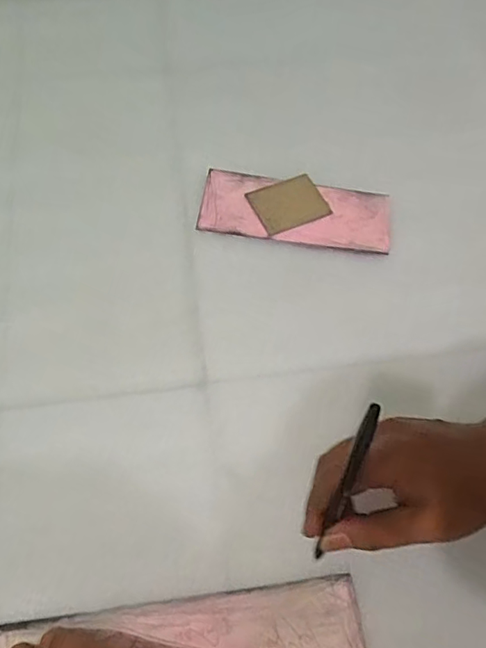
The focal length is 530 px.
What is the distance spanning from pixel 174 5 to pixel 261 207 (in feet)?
1.095

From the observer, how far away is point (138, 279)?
0.490 meters

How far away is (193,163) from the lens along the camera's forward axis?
0.557 m

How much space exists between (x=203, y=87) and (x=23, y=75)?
0.198 meters

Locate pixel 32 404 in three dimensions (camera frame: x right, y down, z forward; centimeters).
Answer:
(-17.2, 6.6, 43.1)

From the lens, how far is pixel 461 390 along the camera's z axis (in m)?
0.459

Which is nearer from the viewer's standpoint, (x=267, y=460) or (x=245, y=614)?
(x=245, y=614)

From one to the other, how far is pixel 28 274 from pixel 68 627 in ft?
0.963

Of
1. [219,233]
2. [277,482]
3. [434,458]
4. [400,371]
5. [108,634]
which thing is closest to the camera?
[434,458]

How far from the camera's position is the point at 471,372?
46.6cm

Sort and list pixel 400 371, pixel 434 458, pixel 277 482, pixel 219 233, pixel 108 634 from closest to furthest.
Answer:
pixel 434 458 < pixel 108 634 < pixel 277 482 < pixel 400 371 < pixel 219 233

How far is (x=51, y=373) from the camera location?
1.454 feet

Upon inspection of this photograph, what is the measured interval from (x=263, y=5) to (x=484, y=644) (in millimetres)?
712

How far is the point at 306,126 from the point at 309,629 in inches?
19.33

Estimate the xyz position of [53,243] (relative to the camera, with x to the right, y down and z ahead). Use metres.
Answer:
(-0.180, -0.076, 0.500)

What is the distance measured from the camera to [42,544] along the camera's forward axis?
0.388m

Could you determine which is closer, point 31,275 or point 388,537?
point 388,537

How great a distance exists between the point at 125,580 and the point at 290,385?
0.196 metres

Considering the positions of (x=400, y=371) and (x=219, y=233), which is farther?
(x=219, y=233)

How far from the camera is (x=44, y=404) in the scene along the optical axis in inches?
16.99

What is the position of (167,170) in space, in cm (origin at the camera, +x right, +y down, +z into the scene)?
(-7.8, -15.8, 54.8)

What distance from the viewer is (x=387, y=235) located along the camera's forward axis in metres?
0.514

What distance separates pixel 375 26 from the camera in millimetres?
653
